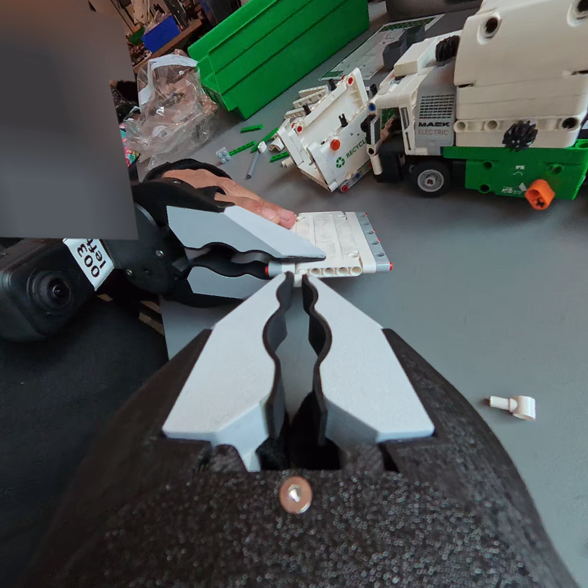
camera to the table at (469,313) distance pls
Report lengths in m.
0.152 m.
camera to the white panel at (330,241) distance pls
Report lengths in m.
0.186 m.
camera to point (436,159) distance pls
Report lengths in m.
0.191 m.
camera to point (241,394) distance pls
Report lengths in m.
0.072 m.
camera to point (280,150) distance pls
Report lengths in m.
0.368 m.
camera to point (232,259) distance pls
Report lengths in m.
0.201 m.
